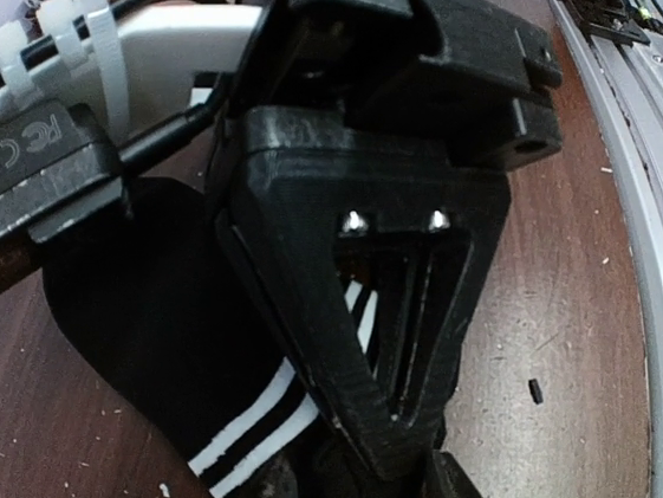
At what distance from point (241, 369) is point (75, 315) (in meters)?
0.079

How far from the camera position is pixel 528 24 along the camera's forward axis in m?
0.069

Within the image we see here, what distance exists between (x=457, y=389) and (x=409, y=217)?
2.53 inches

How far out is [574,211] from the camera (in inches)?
5.87

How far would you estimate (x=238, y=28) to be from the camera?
70mm

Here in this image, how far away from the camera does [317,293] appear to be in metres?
0.075

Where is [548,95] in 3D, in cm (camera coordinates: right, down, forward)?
(4.9, -3.6, 7.8)

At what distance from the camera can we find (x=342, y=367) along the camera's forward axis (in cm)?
7.9

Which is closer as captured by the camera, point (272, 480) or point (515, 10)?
point (272, 480)

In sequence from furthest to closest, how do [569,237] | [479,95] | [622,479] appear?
[569,237] > [622,479] > [479,95]

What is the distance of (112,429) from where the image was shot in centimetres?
11.4

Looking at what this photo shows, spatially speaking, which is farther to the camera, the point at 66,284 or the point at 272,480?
the point at 66,284

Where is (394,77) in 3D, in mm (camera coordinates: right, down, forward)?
(10, -29, 62)

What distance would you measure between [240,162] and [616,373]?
13.4 centimetres

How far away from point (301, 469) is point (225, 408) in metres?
0.030

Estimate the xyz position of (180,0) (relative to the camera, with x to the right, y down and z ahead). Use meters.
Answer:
(-0.033, -0.053, 0.070)

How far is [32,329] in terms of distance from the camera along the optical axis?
0.140 m

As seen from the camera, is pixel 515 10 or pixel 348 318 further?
pixel 515 10

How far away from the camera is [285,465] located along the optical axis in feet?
0.288

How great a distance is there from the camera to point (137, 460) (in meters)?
0.108

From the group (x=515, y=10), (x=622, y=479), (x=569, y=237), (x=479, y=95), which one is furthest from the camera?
(x=515, y=10)

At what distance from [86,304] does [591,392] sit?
0.621ft

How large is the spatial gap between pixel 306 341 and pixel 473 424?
65mm
